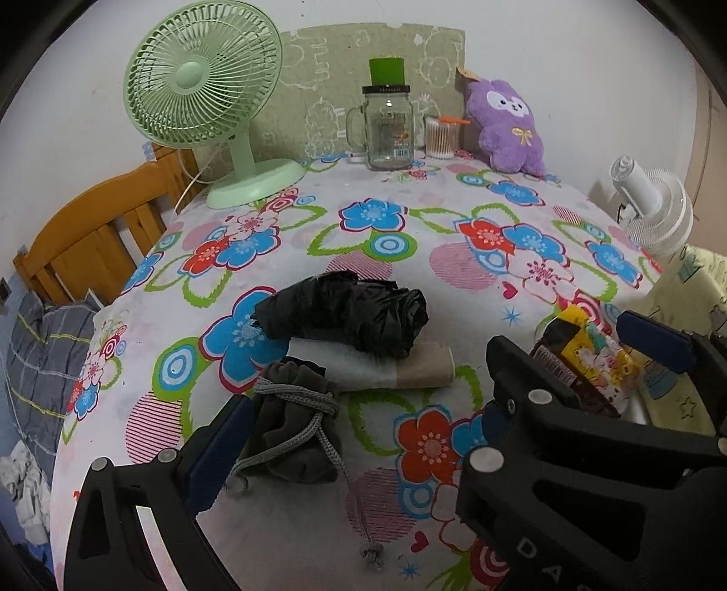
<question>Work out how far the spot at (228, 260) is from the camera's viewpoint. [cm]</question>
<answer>about 25.5 centimeters</answer>
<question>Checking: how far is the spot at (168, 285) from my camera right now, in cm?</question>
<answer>about 23.9 centimeters</answer>
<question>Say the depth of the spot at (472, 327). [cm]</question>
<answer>about 17.6 centimeters</answer>
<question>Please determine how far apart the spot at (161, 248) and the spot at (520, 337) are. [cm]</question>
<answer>about 41.8 centimeters</answer>
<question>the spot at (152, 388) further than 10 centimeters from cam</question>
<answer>yes</answer>
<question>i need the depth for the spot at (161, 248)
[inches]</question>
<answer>about 11.8 inches</answer>
